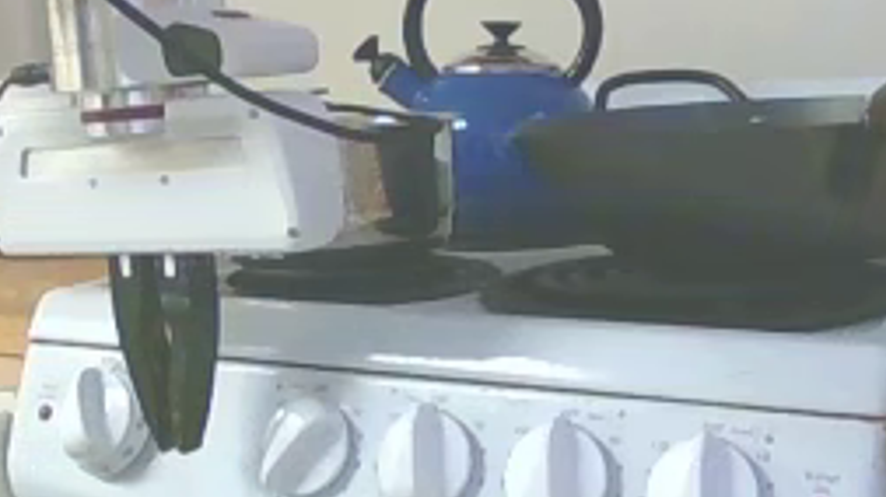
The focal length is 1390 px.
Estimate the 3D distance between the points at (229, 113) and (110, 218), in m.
0.10
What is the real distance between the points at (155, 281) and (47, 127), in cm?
9.5
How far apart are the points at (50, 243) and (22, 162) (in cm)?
4.4
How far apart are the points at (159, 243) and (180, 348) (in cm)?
5.2
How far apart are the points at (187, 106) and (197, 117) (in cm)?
0.7
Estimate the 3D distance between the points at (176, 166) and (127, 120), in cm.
3.1
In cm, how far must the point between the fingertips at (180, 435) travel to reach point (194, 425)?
1.2
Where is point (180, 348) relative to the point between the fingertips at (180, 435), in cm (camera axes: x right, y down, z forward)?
0.4, -4.6, -2.0
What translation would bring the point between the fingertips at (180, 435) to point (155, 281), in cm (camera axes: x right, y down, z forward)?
-0.8, -7.7, -1.7
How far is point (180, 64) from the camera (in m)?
0.62
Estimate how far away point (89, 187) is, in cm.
67.7
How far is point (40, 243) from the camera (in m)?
0.70
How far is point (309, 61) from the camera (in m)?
0.65
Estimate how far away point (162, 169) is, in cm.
65.4
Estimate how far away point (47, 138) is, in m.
0.69
